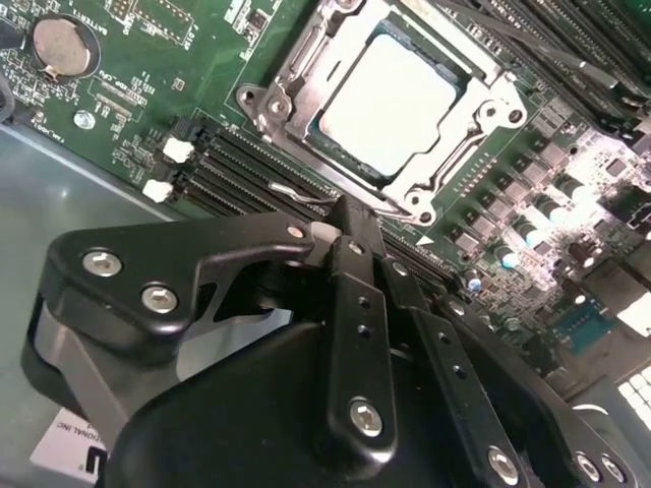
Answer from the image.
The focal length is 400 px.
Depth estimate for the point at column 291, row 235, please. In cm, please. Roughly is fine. 11 centimetres
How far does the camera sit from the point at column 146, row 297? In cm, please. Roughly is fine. 7 centimetres
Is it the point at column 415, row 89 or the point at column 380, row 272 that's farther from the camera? The point at column 415, row 89
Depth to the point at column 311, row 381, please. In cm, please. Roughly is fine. 7 centimetres
